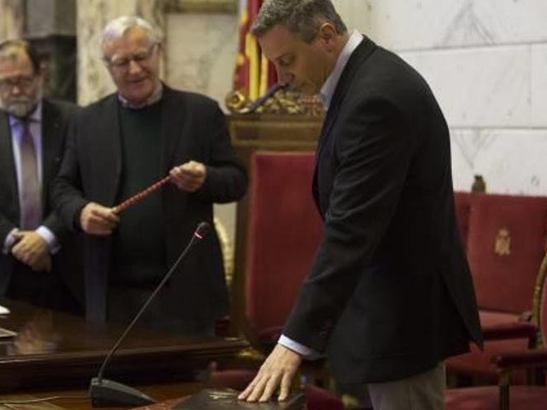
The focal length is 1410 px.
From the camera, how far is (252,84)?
630cm

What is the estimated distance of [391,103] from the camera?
279cm

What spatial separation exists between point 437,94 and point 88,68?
2240 mm

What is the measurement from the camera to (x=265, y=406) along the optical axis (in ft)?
8.91

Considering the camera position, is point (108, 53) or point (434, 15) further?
point (434, 15)

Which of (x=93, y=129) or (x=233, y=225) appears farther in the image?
(x=233, y=225)

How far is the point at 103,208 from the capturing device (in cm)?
423

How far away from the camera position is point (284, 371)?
2.78m

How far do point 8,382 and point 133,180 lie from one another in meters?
1.15

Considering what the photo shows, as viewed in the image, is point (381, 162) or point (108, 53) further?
point (108, 53)

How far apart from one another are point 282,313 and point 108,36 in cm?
139

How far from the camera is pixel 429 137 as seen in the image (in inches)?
112

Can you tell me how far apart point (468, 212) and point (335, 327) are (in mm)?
2240

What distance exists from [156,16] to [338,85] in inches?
164

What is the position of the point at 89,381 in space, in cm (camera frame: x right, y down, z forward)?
(-45, 43, 345)

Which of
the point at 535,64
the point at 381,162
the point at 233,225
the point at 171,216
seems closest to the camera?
the point at 381,162

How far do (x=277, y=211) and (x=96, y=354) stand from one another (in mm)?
1994

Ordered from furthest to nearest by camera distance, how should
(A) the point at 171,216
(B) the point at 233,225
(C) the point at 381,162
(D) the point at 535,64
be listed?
(B) the point at 233,225 > (D) the point at 535,64 > (A) the point at 171,216 > (C) the point at 381,162

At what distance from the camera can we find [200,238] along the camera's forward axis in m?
3.09

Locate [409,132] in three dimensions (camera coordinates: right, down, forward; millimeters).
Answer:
(268, -142, 2793)

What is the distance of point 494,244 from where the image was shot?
4.95 meters

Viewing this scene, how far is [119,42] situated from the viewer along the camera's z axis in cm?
431

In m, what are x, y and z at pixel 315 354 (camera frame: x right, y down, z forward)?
(0.08, 0.30, 2.82)
